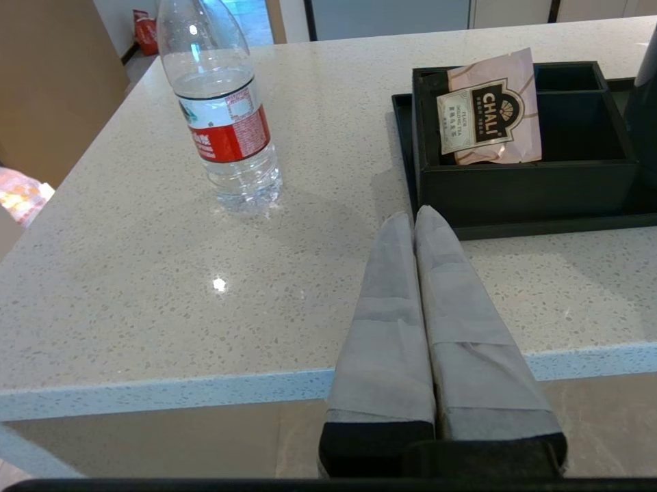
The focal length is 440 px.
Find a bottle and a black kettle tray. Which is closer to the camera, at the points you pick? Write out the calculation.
Bottle: pixel (202, 42), depth ≈ 28.9 cm
Black kettle tray: pixel (652, 209), depth ≈ 38.2 cm
Depths: 28.9 < 38.2
Closer: bottle
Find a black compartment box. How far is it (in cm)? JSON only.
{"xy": [573, 185], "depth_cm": 34.0}
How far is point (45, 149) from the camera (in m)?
1.764
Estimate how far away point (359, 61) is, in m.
0.650
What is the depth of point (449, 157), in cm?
36.3
